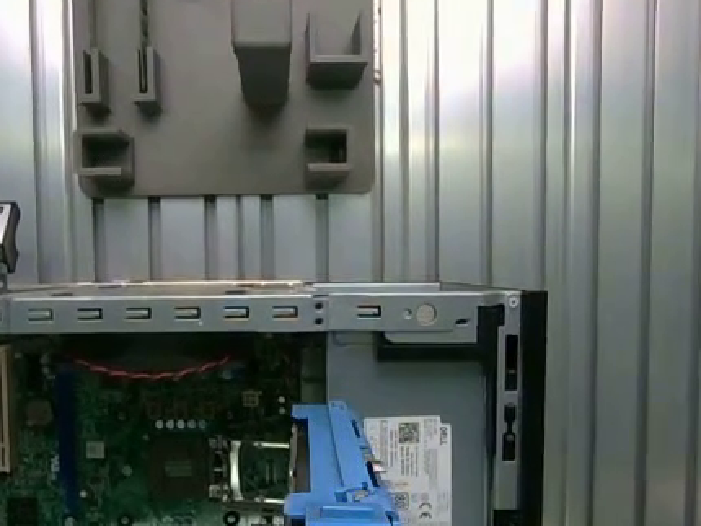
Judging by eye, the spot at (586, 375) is 48.8 cm from the camera.
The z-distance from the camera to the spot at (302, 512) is 14.1 cm.
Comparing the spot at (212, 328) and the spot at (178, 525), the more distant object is the spot at (178, 525).
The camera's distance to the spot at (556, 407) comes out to 48.6 cm.
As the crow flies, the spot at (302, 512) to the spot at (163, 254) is 34.1 cm.
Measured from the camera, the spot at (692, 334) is 49.7 cm away.
